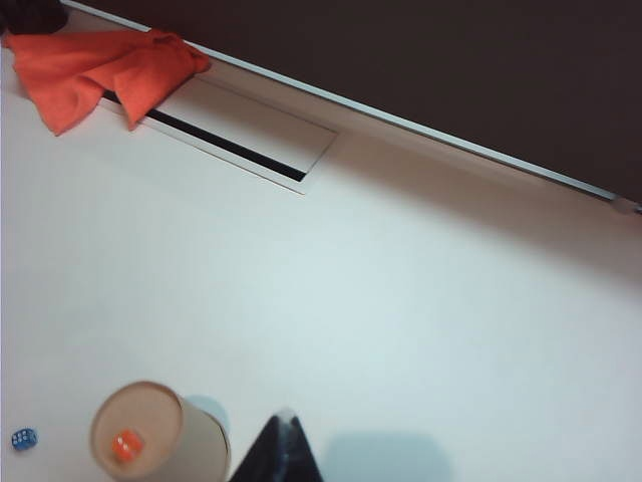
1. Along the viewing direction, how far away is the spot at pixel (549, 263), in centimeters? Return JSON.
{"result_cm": 44.5}
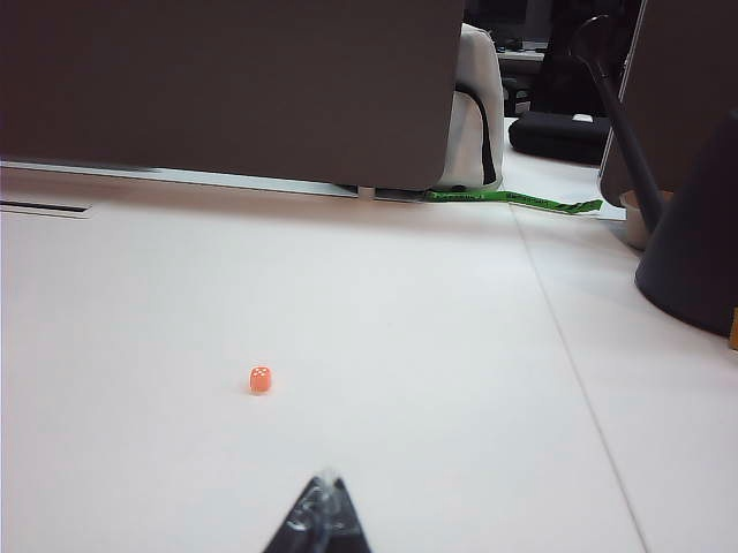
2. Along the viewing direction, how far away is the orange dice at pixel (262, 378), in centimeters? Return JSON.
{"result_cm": 35.1}
